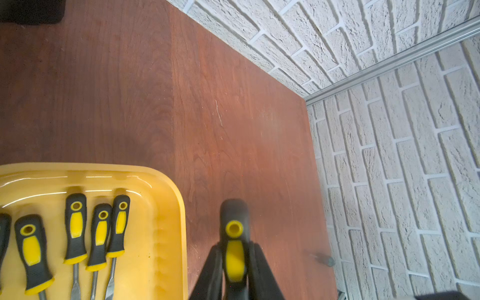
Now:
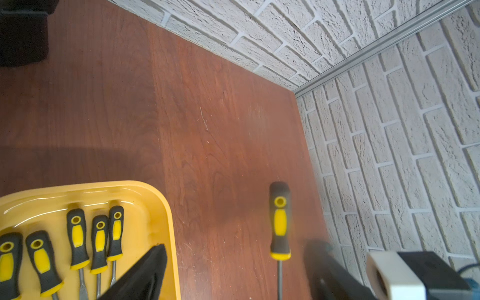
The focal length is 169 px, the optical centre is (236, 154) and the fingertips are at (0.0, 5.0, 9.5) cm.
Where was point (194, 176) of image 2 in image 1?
[205, 172]
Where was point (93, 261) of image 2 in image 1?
[91, 256]
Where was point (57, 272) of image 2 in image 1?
[48, 266]
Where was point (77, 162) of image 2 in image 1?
[83, 140]
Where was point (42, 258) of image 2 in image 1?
[32, 248]
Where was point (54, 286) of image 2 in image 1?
[43, 283]
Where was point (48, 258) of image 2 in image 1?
[39, 249]
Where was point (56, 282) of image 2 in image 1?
[45, 278]
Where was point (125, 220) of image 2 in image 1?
[130, 212]
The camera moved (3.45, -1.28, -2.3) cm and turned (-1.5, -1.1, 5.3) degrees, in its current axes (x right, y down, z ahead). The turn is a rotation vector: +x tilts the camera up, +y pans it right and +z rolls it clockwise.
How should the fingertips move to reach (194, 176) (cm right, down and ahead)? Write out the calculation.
In image 1: (205, 172)
Lens distortion: small
With the camera's turn undone = (205, 172) rotated by (1.5, 1.1, -5.3) degrees = (210, 170)
Parallax in x = 210 - 194 = 16 px
Pixels from centre = 210 - 236 = -26 px
Depth = (focal length · move right - pixels from centre · move ahead) / parallax = (169 · 3.45 - (-26) · (-2.3)) / 16 = (583.05 - 59.8) / 16 = 523.25 / 16 = 32.7 cm
Right of the camera ≈ -8.1 cm
Down from the camera ≈ 3.9 cm
Offset = (right, down, depth) - fingertips = (-8.1, 3.9, 32.7) - (0.0, 5.0, 9.5) = (-8.1, -1.1, 23.2) cm
Between the fingers? no
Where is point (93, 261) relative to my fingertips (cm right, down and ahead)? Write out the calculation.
In image 1: (91, 256)
Lens distortion: small
With the camera's turn undone = (91, 256) rotated by (1.5, 1.1, -5.3) degrees = (108, 261)
Parallax in x = 108 - 93 = 15 px
Pixels from centre = 108 - 236 = -128 px
Depth = (focal length · move right - pixels from centre · move ahead) / parallax = (169 · 3.45 - (-128) · (-2.3)) / 15 = (583.05 - 294.4) / 15 = 288.65 / 15 = 19.2 cm
Right of the camera ≈ -16.3 cm
Down from the camera ≈ 11.4 cm
Offset = (right, down, depth) - fingertips = (-16.3, 11.4, 19.2) - (0.0, 5.0, 9.5) = (-16.3, 6.4, 9.7) cm
Between the fingers? no
